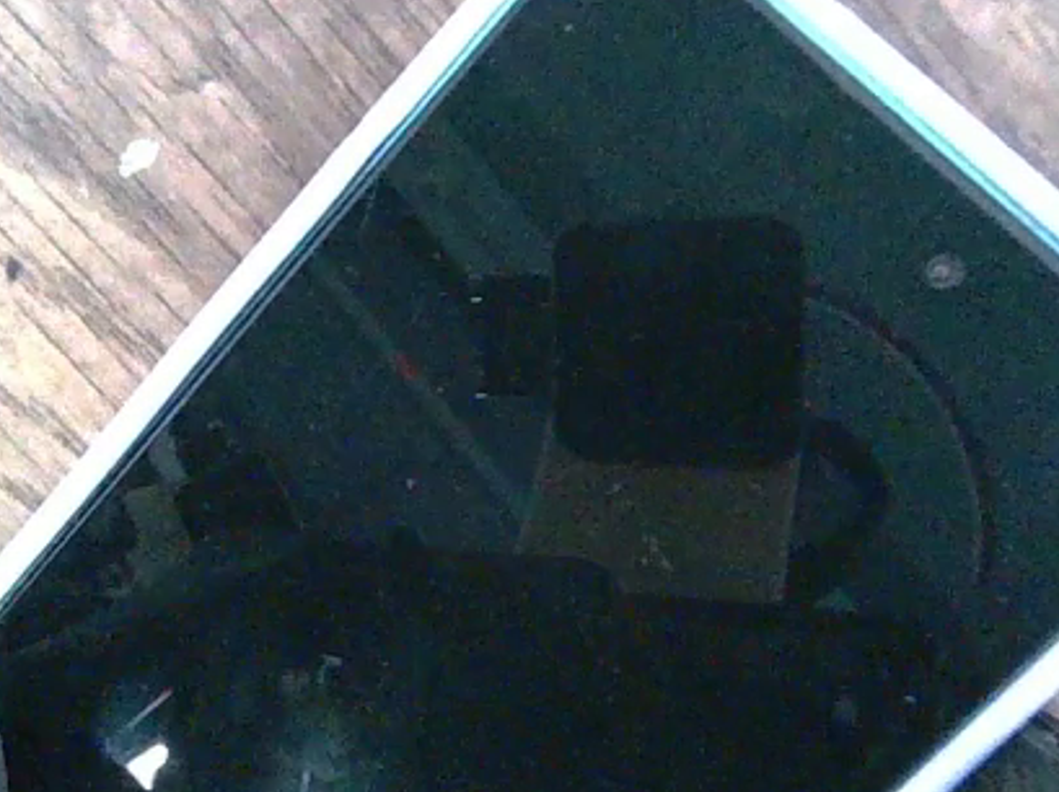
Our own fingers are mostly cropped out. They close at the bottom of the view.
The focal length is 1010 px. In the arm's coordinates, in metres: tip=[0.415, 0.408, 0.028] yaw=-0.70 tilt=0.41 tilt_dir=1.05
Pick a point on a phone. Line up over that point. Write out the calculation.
Phone: pixel (625, 552)
Where the gripper would land: (480, 760)
Gap right in the image: about 0.013 m
Gap up in the image: about 0.020 m
Image right, in the arm's axes = (cos(yaw), sin(yaw)) = (cos(-0.70), sin(-0.70)) = (0.765, -0.644)
Image up, in the arm's axes = (-sin(yaw), cos(yaw)) = (0.644, 0.765)
Move = gap right * image right + gap up * image up = 0.013 * (0.765, -0.644) + 0.020 * (0.644, 0.765) = (0.023, 0.007) m
Target = tip + move = (0.415, 0.408) + (0.023, 0.007) = (0.438, 0.415) m
Distance to move = sqrt(0.023^2 + 0.007^2) = 0.024 m
Lined up before moving (within 0.02 m)? 0.024 >= 0.02, so no
